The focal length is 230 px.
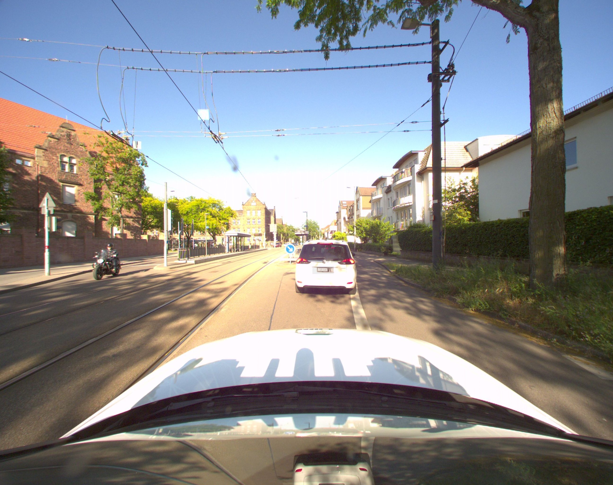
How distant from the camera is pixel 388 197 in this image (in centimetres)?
3416

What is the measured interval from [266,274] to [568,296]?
32.9ft

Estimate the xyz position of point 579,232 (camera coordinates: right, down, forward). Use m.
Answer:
(7.78, -0.26, 6.65)

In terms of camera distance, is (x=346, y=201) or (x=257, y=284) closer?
(x=257, y=284)

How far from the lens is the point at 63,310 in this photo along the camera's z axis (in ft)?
18.4

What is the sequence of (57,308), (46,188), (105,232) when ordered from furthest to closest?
1. (105,232)
2. (46,188)
3. (57,308)

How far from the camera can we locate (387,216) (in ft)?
112

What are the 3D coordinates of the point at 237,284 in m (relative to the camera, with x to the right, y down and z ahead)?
(-2.78, 1.62, 8.66)

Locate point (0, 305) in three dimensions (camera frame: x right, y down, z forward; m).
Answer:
(-8.36, 1.72, 6.18)

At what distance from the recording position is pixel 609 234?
6.10m

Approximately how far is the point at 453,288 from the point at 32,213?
44.2 m

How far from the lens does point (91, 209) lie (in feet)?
107

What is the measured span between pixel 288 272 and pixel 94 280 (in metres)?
8.70

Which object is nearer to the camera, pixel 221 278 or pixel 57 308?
pixel 57 308

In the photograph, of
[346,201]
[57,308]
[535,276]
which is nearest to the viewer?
[535,276]

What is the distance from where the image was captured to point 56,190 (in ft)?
97.1

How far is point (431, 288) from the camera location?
6858 millimetres

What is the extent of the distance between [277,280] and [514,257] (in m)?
7.41

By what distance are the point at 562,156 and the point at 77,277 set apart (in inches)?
722

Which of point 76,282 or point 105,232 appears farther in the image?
point 105,232

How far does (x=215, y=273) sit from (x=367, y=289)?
8193 mm

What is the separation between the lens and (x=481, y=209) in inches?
661

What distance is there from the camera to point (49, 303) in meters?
6.42
